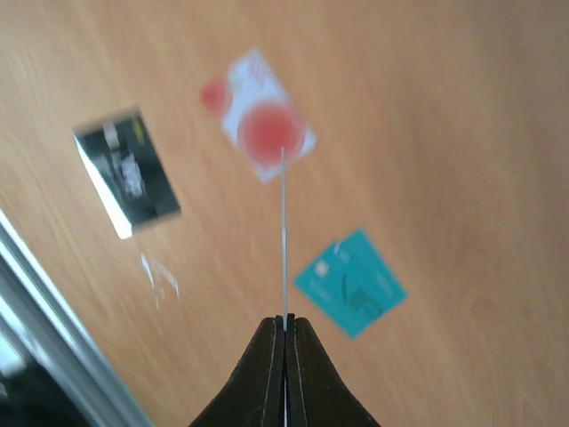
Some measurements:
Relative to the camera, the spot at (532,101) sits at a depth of 11.7 inches.
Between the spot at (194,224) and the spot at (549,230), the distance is 12.9 inches.
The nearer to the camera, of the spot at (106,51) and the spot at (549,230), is the spot at (106,51).
